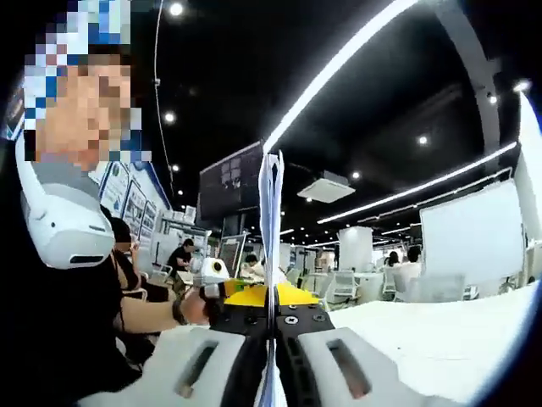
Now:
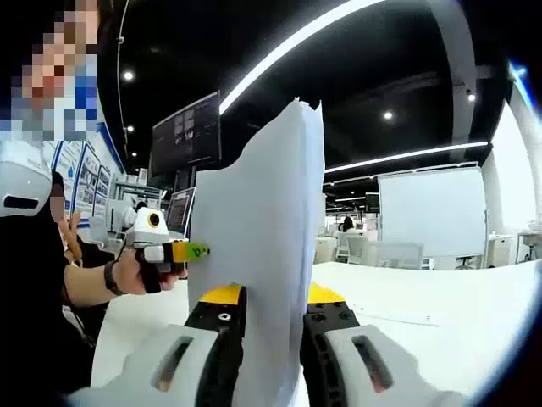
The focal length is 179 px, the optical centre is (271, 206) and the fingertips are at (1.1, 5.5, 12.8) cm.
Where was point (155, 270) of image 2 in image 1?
[215, 304]
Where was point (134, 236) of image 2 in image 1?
[200, 279]
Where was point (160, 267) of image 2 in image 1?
[218, 302]
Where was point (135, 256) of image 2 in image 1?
[199, 294]
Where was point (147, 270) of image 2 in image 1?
[210, 305]
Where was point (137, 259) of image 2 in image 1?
[201, 296]
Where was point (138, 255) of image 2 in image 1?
[202, 293]
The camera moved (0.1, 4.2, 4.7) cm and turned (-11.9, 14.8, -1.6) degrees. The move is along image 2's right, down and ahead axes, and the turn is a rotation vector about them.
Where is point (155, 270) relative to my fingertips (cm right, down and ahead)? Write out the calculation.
In image 1: (215, 304)
Lens distortion: too large to triangulate
Depth by eye ≈ 23.6 cm
Right of the camera ≈ -19.2 cm
Down from the camera ≈ 10.6 cm
From the fingertips = (right, down, depth) - fingertips = (-19.2, 10.6, 23.6) - (1.1, 5.5, 12.8) = (-20.3, 5.1, 10.8) cm
Would closing now pinch that exact spot? no
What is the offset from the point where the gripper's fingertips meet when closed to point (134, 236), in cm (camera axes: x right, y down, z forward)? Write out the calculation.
In image 1: (200, 279)
Lens distortion: too large to triangulate
Depth by eye ≈ 22.4 cm
Right of the camera ≈ -22.3 cm
Down from the camera ≈ 4.9 cm
From the fingertips = (right, down, depth) - fingertips = (-22.3, 4.9, 22.4) - (1.1, 5.5, 12.8) = (-23.4, -0.6, 9.6) cm
Would closing now pinch that exact spot? no
